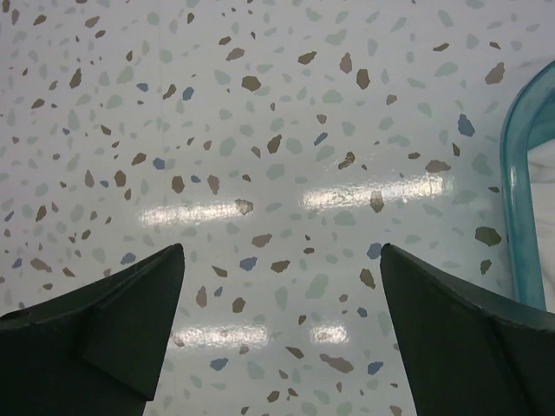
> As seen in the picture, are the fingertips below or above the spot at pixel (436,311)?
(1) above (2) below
(1)
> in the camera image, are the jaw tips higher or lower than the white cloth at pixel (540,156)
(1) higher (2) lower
(2)
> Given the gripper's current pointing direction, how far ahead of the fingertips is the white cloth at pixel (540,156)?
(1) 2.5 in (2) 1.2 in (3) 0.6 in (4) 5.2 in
(4)
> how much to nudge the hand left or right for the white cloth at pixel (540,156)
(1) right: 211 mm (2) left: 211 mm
(1)
